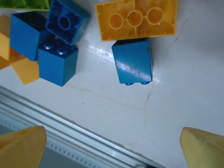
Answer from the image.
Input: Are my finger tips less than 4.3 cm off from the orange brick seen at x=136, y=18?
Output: No.
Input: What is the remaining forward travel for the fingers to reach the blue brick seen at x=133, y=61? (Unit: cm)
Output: 5 cm.
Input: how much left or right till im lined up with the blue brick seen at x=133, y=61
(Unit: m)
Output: Right by 0.02 m.
